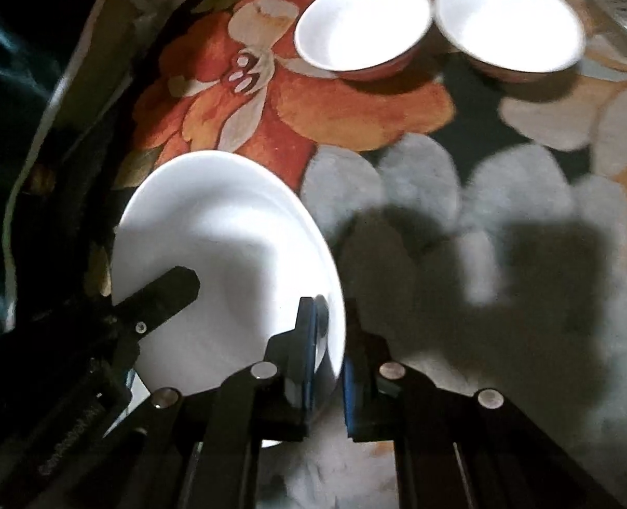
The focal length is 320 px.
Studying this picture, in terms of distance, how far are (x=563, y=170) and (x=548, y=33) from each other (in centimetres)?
11.1

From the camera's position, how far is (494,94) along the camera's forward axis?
19.4cm

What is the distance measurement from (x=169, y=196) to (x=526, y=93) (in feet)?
0.832

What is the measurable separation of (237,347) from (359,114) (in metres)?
0.195

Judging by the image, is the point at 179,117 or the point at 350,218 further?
the point at 179,117

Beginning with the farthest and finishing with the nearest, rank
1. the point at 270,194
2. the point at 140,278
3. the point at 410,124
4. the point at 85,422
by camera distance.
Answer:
the point at 410,124, the point at 140,278, the point at 270,194, the point at 85,422

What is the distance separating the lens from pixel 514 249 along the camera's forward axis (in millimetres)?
183

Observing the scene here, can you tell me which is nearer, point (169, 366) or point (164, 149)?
point (169, 366)

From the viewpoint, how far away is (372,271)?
0.220 metres

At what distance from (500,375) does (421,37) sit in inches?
9.29

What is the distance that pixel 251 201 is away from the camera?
12.5 centimetres

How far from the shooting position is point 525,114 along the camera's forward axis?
184mm

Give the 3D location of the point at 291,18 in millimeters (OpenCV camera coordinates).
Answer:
(-27, -257, 279)

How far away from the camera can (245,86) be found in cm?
28.8

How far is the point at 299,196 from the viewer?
0.249 meters

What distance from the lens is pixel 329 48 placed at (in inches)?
9.07

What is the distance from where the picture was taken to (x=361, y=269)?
8.79 inches

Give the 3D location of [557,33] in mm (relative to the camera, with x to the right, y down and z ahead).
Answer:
(181, -160, 139)

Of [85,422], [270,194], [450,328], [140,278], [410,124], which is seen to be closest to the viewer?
[85,422]

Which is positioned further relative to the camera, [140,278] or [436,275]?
[436,275]

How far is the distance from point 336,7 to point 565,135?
8.51 inches

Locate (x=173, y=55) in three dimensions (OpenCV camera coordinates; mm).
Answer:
(-200, -274, 352)

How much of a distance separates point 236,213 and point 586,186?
0.759 feet
